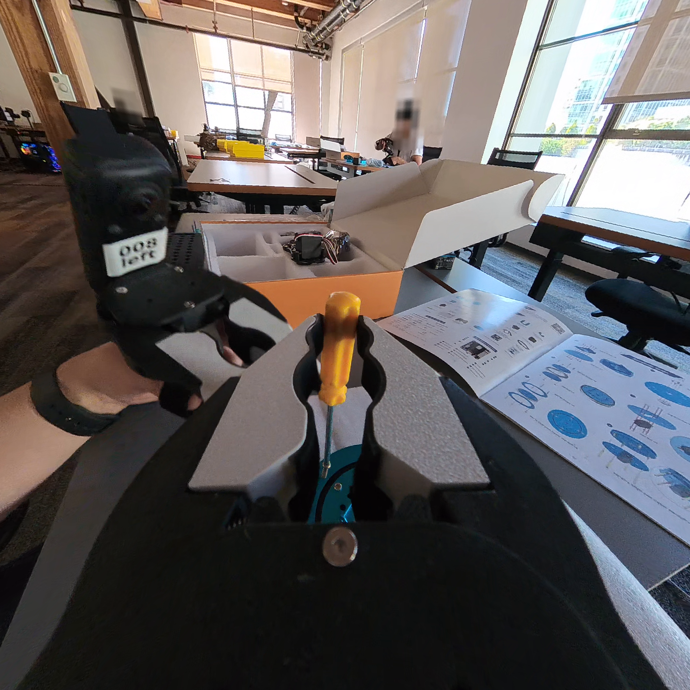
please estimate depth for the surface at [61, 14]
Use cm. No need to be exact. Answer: 159 cm.
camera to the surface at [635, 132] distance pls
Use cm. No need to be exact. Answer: 263 cm.
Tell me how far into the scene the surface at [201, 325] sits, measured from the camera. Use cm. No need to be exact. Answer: 20 cm.
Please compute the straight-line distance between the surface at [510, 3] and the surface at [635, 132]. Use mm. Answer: 2036 mm.
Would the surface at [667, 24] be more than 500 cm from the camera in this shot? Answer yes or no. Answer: No.
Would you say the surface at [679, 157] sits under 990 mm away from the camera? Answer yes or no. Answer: No.
